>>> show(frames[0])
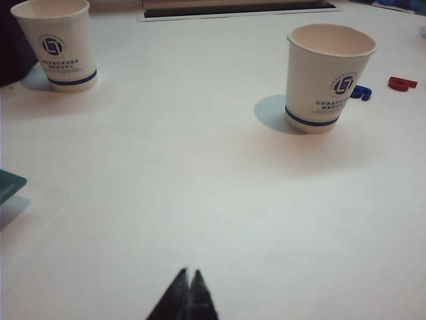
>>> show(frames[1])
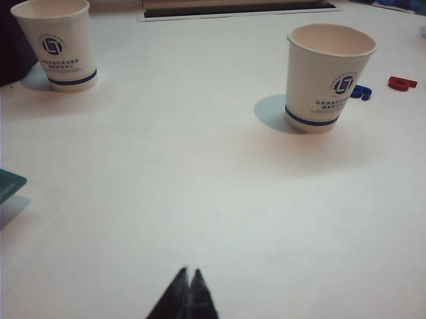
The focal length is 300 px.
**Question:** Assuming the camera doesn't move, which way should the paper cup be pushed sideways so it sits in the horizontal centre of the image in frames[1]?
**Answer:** Left.

